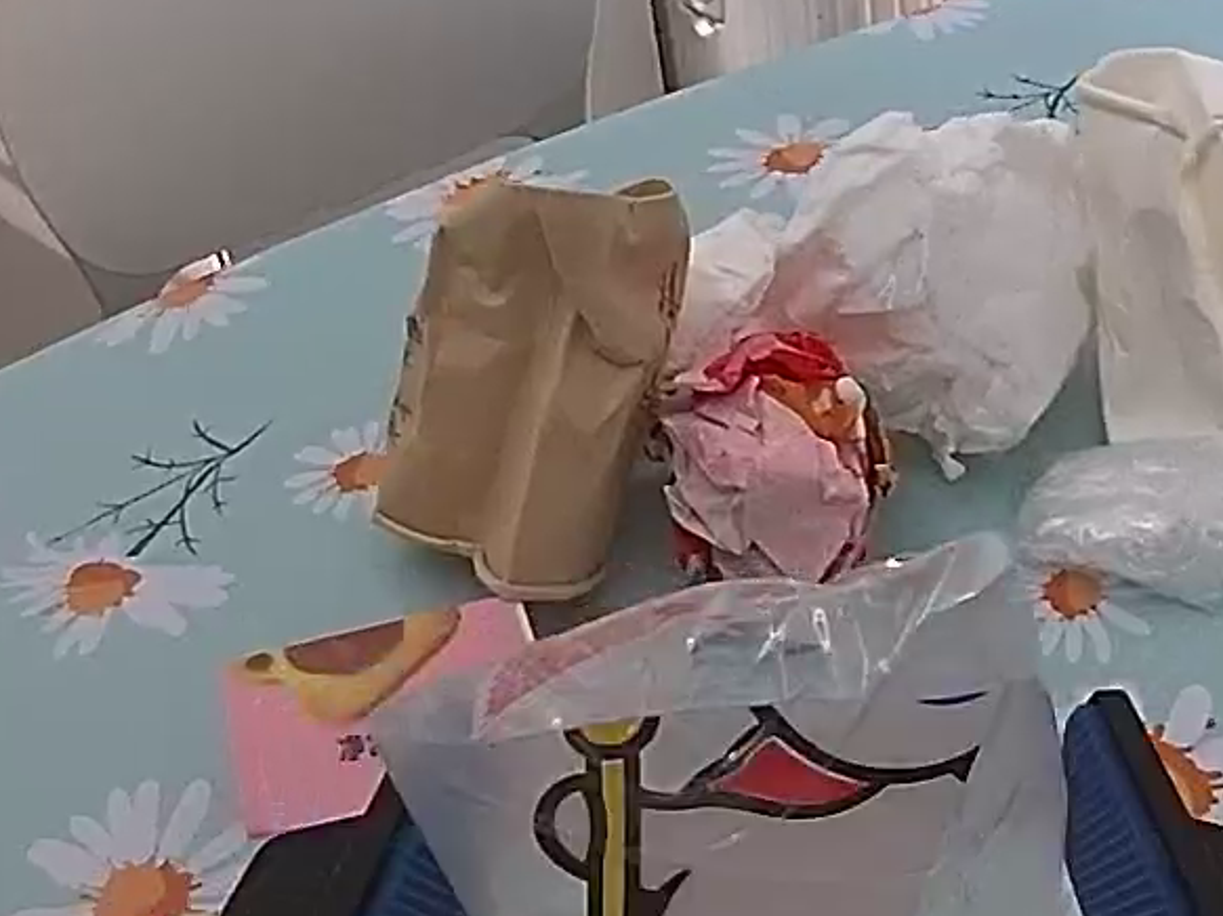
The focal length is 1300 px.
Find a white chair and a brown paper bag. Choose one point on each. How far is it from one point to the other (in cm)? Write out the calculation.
White chair: at (293, 17), depth ≈ 73.5 cm
Brown paper bag: at (534, 396), depth ≈ 25.3 cm
Difference across the image ≈ 34.0 cm
Depth difference = 73.5 − 25.3 = 48.2 cm
Total distance = √(difference across the image² + depth difference²) = √(34.0² + 48.2²) = 59.0 cm
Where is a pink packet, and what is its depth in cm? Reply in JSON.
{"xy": [335, 711], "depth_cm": 22.6}
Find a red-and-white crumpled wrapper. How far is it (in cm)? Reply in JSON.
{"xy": [776, 459], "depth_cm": 24.9}
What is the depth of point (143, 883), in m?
0.226
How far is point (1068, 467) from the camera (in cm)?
28.0
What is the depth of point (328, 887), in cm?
8.4
